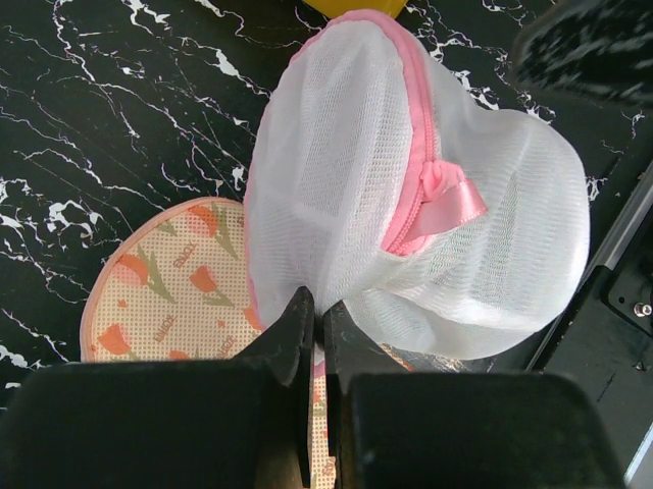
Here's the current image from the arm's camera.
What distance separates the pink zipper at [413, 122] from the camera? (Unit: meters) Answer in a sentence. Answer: Measured from the camera, the pink zipper at [413, 122] is 0.122m away.
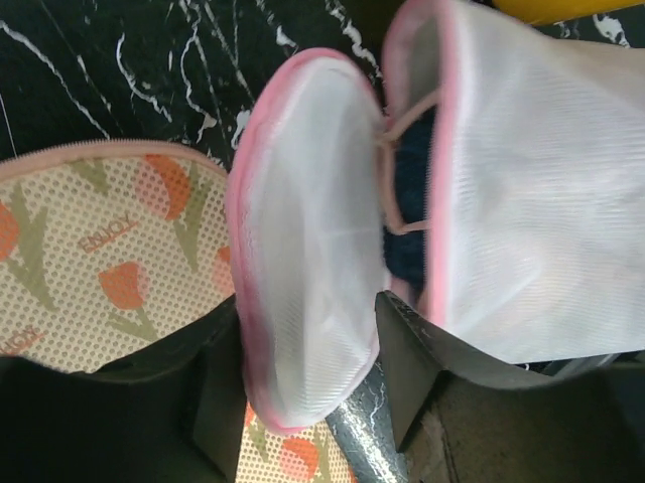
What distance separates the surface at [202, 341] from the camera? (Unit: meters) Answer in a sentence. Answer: Measured from the camera, the surface at [202, 341] is 0.088m away.
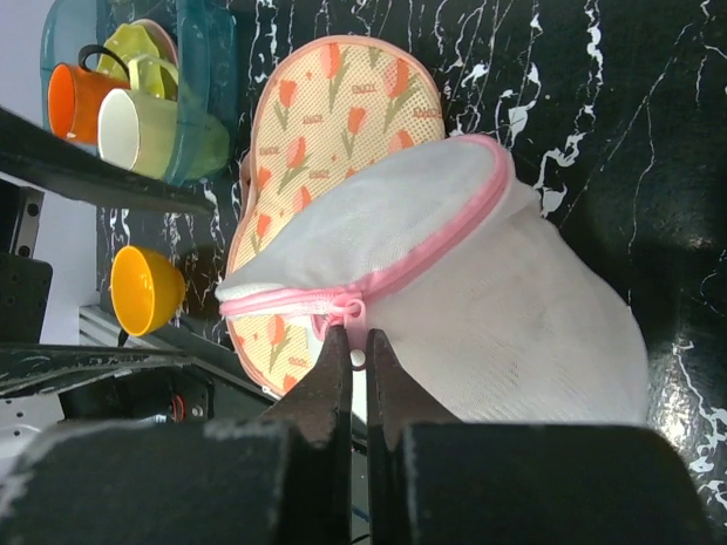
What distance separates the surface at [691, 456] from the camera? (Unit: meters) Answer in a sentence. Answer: Measured from the camera, the surface at [691, 456] is 0.267m away.
